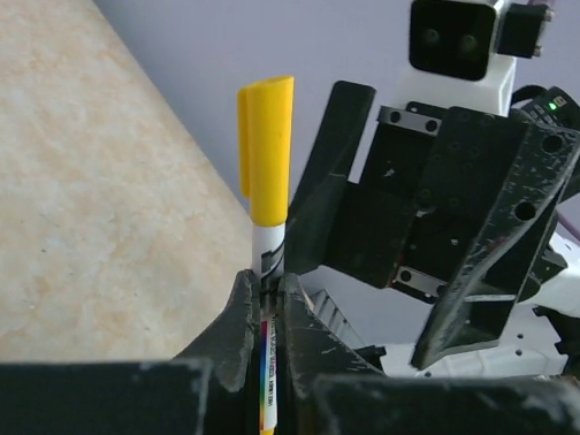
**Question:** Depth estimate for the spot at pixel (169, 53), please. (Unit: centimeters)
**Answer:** 80.8 centimeters, roughly.

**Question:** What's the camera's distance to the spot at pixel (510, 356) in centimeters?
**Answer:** Looks like 49.6 centimeters.

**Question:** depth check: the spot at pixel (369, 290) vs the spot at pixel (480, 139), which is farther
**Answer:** Probably the spot at pixel (369, 290).

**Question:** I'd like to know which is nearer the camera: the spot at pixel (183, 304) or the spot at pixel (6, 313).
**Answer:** The spot at pixel (6, 313).

